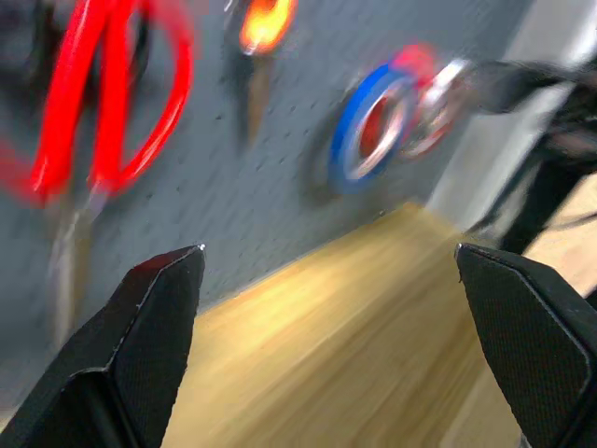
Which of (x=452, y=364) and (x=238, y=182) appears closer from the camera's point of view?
(x=238, y=182)

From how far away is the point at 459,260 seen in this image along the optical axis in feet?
0.349

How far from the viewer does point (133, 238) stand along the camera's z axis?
0.244 meters

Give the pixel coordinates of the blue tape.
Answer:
[373, 121]

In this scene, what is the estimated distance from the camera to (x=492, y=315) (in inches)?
3.44

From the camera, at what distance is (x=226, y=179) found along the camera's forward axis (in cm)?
27.7

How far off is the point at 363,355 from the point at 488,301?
0.313 metres

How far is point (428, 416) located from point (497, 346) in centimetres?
30.8

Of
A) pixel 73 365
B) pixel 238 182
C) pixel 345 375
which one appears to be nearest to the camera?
pixel 73 365

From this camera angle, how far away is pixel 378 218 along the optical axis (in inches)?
22.96

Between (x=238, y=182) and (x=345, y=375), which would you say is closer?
(x=238, y=182)

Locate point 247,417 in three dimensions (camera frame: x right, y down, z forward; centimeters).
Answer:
(-4.0, 15.9, 30.5)

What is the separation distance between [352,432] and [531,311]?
29.1 centimetres

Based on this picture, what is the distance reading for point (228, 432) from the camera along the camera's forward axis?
29.2cm

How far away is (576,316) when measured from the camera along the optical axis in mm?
65

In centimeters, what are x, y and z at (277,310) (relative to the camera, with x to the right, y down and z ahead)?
(-2.0, 8.9, 39.8)

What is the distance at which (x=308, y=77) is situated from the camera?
0.271 meters

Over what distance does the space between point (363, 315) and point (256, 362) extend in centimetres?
13.9
